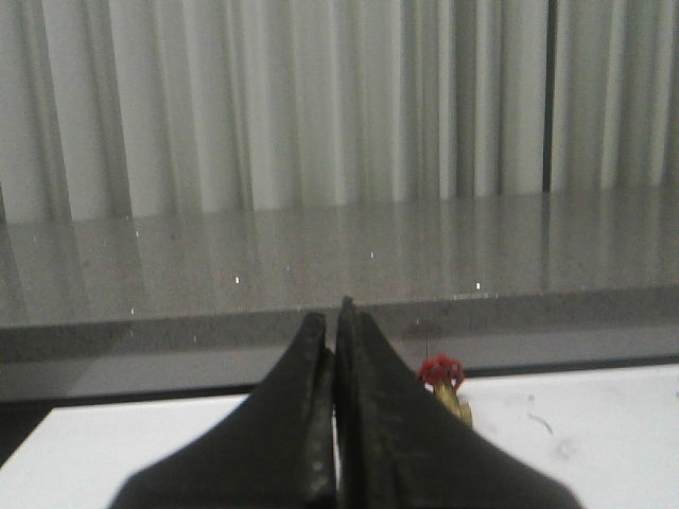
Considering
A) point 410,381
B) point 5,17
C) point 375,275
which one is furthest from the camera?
point 5,17

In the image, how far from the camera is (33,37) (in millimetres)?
1149

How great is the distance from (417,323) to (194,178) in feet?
2.633

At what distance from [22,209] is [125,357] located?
2.656 ft

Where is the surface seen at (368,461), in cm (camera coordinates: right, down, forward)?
(0.4, 3.1, 6.9)

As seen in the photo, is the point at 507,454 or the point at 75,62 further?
the point at 75,62

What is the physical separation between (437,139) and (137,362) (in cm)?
85.3

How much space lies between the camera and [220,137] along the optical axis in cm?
122.1

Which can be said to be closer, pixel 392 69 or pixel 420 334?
pixel 420 334

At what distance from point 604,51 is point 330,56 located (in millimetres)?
613

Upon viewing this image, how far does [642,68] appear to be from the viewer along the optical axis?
120.3 cm

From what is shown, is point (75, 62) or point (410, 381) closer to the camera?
point (410, 381)

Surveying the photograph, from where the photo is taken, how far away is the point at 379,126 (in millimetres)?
1214

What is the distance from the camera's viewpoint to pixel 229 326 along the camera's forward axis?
1.903 feet

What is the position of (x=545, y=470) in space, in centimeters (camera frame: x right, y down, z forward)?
(17.0, 19.8, 43.4)

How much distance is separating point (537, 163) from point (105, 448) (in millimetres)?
1055

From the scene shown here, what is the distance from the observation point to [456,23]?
1162 mm

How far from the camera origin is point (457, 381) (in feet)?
1.790

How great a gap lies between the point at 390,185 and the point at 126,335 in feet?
2.537

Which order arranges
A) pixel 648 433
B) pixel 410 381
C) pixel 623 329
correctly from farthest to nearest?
pixel 623 329 → pixel 648 433 → pixel 410 381

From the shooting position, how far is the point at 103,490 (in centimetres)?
44.3

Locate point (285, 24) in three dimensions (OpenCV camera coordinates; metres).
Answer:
(-0.122, -0.460, 1.166)

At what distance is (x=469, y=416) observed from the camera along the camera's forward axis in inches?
18.95
